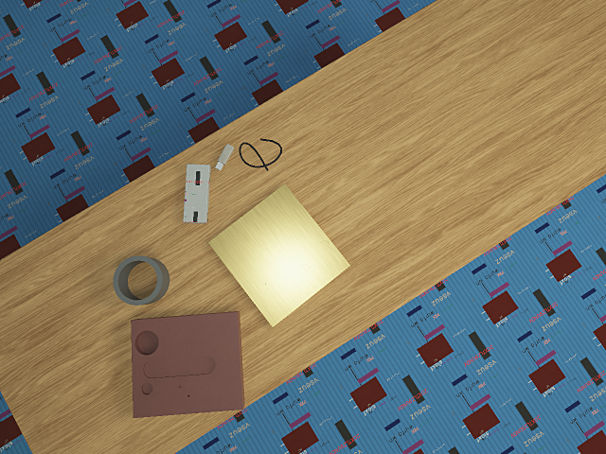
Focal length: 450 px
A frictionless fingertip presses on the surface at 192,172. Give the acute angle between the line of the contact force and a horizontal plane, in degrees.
90
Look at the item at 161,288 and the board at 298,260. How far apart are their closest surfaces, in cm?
9.9
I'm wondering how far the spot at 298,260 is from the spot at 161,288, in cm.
27.3
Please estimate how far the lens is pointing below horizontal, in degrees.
82
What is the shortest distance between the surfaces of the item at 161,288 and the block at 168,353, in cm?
2.7
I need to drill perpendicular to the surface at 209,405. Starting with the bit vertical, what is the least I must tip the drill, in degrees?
0
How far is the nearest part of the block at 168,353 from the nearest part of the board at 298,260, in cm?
3.3
